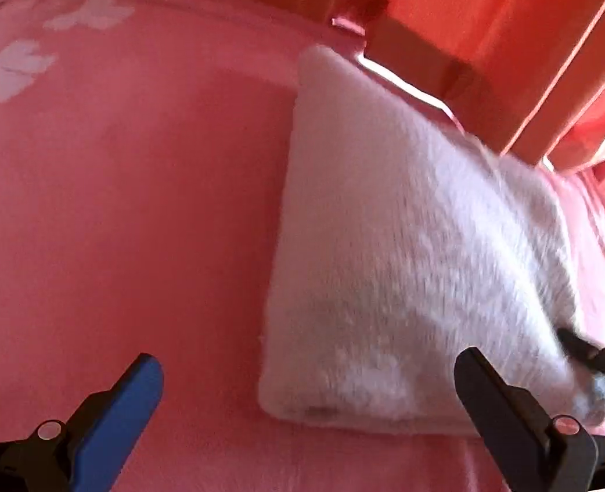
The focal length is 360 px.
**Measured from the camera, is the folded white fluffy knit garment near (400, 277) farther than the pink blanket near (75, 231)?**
no

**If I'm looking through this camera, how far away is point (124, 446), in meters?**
0.077 m, roughly.

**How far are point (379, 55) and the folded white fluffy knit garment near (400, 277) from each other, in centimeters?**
Estimated: 38.3 cm.

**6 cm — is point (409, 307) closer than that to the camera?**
no

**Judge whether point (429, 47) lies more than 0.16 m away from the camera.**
yes

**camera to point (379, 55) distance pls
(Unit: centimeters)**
Point (379, 55) sits about 41.8 cm away.

